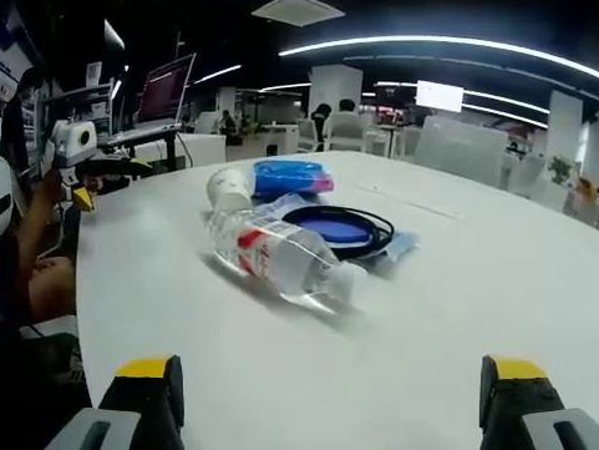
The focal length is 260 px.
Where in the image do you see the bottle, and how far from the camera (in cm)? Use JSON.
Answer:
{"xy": [282, 257], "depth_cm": 21.5}

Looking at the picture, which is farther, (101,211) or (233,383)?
(101,211)

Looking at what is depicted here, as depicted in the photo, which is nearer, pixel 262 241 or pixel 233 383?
pixel 233 383

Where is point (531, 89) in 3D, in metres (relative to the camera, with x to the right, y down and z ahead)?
(4.380, -2.824, 3.167)

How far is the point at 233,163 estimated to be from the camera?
82.1cm

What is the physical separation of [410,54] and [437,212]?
16.795 ft

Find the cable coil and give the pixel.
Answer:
(343, 228)

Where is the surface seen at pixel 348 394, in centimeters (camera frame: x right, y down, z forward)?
(2.8, 10.5, 13.9)

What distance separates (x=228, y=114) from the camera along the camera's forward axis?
513.9cm

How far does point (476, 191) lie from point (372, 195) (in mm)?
432

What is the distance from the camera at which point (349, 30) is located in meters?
3.510

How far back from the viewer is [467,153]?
1003mm

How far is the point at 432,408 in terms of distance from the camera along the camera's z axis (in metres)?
0.121

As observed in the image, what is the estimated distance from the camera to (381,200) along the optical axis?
1.698 ft

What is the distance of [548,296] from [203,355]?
381 mm

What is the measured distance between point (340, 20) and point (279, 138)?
7.885 ft

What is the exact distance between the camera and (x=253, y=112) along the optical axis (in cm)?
525.6

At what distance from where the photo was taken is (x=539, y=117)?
11.249ft

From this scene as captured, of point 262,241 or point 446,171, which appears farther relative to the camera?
point 446,171
